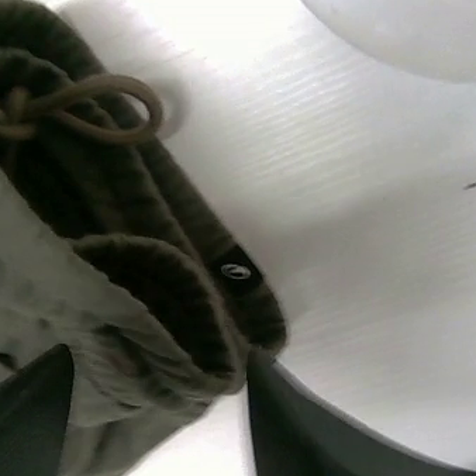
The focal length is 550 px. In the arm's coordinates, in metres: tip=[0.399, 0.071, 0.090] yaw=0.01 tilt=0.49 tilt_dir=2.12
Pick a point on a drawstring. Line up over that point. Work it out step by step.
Drawstring: pixel (13, 119)
Going straight down, the gripper lands at: (164, 344)
Offset right in the image ≈ -0.056 m
Offset up in the image ≈ 0.055 m
Image right, in the arm's axes = (cos(yaw), sin(yaw)) = (cos(0.01), sin(0.01)) = (1.000, 0.010)
Image up, in the arm's axes = (-sin(yaw), cos(yaw)) = (-0.010, 1.000)
Move = offset right × image right + offset up × image up = -0.056 × (1.000, 0.010) + 0.055 × (-0.010, 1.000) = (-0.057, 0.054) m
Target = tip + move = (0.399, 0.071) + (-0.057, 0.054) = (0.342, 0.125) m
Length of the move = √((-0.057)² + 0.054²) = 0.079 m
Lined up before the move (within 0.02 m)? 0.079 ≥ 0.02, so no
